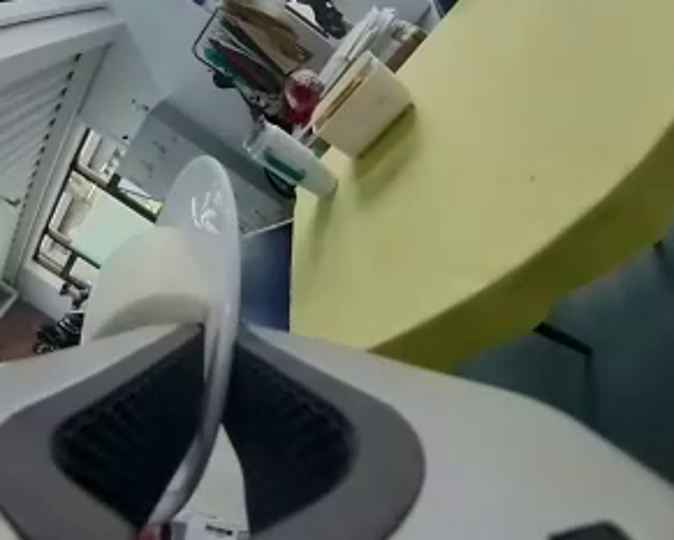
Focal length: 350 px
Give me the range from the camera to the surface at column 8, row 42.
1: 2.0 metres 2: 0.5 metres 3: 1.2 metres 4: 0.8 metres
3
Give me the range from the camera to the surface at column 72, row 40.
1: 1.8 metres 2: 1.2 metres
1
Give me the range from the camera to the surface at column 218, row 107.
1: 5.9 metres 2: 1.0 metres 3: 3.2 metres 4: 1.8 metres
3
